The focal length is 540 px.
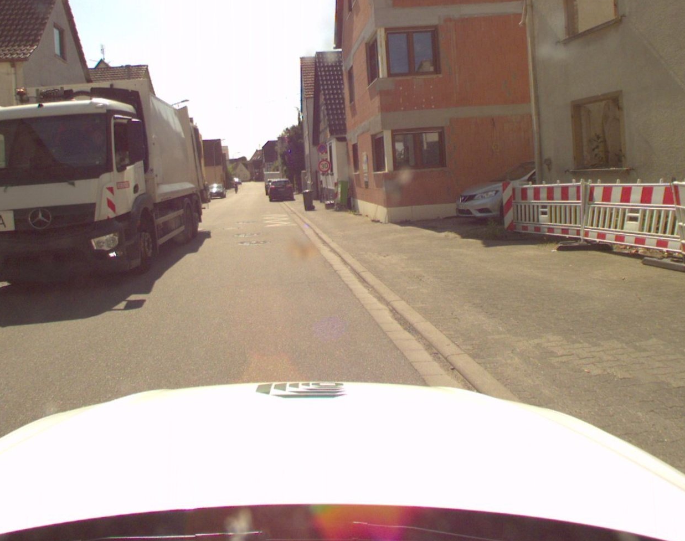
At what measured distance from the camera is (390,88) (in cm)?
1533

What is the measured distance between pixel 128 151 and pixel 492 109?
10806 mm

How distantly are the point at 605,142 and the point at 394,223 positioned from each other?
5725 mm

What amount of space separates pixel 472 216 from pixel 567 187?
381 cm

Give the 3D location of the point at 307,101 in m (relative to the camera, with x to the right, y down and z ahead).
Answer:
(-2.34, -10.95, 34.00)

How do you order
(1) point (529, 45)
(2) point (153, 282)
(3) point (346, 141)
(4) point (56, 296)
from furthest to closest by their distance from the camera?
(3) point (346, 141) > (1) point (529, 45) > (2) point (153, 282) > (4) point (56, 296)

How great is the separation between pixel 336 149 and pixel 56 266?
17.1m

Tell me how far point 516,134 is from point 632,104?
7.04 m

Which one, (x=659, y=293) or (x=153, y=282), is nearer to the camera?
(x=659, y=293)

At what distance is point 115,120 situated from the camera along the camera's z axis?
822 centimetres

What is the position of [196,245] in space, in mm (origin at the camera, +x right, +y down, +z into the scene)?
(-3628, -637, 13052)

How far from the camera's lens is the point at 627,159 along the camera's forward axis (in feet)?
31.1

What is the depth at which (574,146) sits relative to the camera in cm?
1071

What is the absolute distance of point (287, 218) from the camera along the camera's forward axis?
20.9m

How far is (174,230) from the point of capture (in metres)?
12.2

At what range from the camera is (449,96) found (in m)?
15.6

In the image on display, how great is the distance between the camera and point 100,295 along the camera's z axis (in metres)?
7.51

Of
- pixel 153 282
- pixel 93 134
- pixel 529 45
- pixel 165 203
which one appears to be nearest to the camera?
pixel 153 282

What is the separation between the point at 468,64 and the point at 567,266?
9500mm

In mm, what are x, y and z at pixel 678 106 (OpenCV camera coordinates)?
(5032, -2482, 8331)

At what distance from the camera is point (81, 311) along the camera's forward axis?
656cm

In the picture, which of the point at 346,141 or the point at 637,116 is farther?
the point at 346,141

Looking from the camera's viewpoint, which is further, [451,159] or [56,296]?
[451,159]
